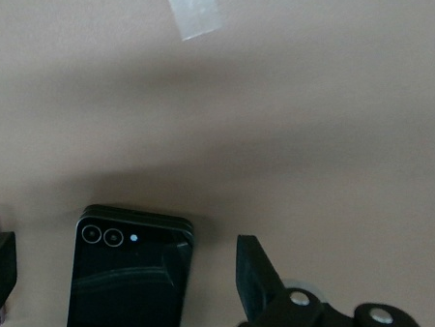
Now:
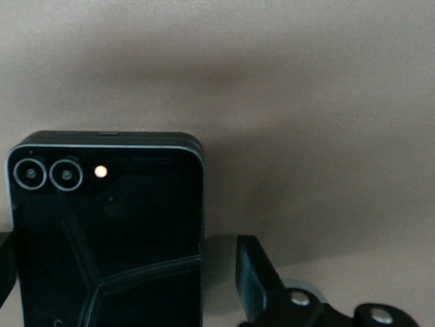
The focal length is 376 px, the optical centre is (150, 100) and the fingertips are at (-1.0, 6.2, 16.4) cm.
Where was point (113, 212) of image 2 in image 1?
[137, 261]
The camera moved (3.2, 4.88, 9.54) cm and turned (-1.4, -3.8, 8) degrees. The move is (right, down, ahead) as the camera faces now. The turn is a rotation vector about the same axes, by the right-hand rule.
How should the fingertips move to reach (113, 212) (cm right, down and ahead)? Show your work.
Same point in image 1: (137, 261)
Lens distortion: small
Without the rotation = (137, 261) rotated by (1.4, 3.8, -8) degrees = (184, 249)
Disparity in x = 184 - 113 = 71 px
Pixels from centre = 184 - 150 = 34 px
Depth = (focal length * move right - pixels from centre * move ahead) / disparity = (376 * 3.2 - 34 * 9.54) / 71 = (1203.2 - 324.36) / 71 = 878.84 / 71 = 12.4 cm
Right of the camera = (x - centre x) * depth / focal length = (113 - 150) * 12.4 / 376 = -1.2 cm
Down from the camera = (y - centre y) * depth / focal length = (212 - 100) * 12.4 / 376 = 3.7 cm
Offset = (right, down, depth) - fingertips = (-1.2, 3.7, 12.4) - (-1.0, 6.2, 16.4) = (-0.2, -2.5, -4.0) cm
Between the fingers? no
